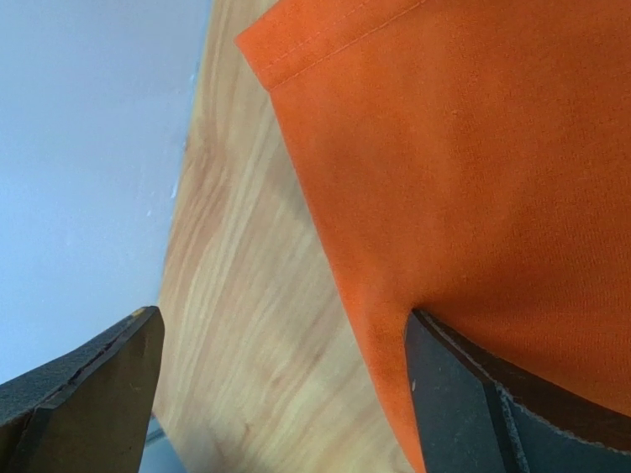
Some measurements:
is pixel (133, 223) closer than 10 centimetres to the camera Nope
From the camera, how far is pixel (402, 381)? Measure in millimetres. 165 millimetres
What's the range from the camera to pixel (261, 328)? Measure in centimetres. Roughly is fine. 23 centimetres
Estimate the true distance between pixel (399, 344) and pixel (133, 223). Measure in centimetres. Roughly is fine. 15 centimetres
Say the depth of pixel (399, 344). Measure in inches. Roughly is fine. 6 inches
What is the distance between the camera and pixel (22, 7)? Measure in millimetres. 143 millimetres
